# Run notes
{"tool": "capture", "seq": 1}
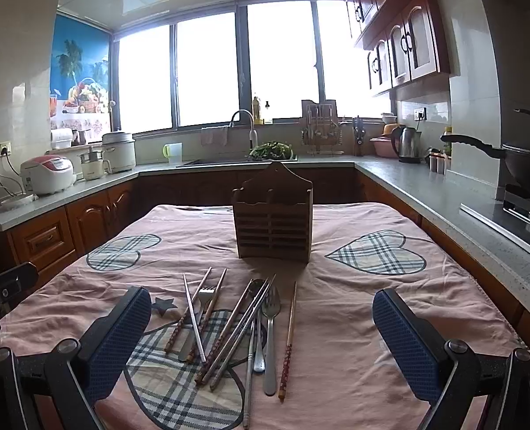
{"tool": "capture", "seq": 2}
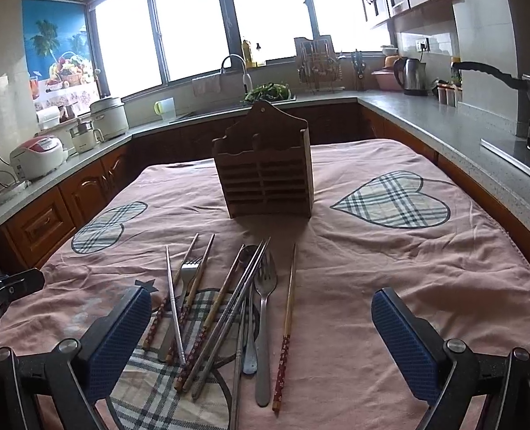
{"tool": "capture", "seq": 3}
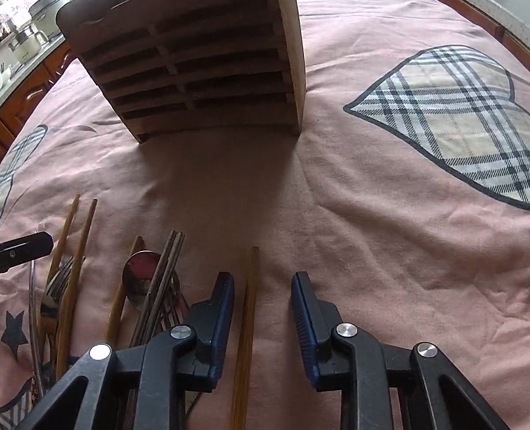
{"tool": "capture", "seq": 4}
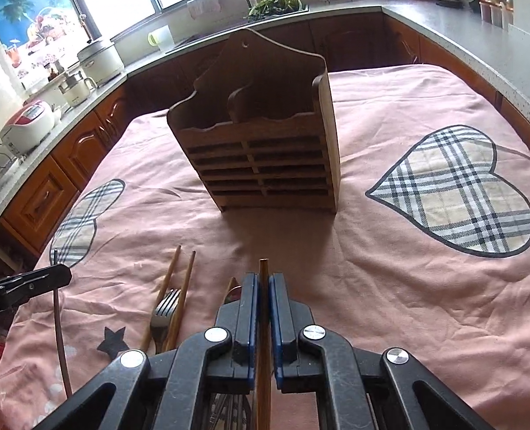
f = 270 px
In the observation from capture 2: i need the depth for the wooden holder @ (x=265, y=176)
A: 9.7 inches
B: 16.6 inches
B
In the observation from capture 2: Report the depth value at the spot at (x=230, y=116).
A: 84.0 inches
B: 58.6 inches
B
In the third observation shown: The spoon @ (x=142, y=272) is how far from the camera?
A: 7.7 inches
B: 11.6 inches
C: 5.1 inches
C
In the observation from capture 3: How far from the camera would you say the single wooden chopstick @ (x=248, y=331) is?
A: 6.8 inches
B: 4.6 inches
B
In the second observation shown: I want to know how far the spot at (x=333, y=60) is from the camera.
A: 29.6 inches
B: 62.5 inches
B
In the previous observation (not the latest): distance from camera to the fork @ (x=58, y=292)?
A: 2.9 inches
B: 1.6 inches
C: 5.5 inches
C
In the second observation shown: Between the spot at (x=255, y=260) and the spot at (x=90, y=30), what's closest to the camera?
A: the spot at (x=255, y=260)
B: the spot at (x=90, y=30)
A
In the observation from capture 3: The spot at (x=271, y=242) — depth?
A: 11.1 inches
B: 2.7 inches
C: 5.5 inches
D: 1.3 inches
C
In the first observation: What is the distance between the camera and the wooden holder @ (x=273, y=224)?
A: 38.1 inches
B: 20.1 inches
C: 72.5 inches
B
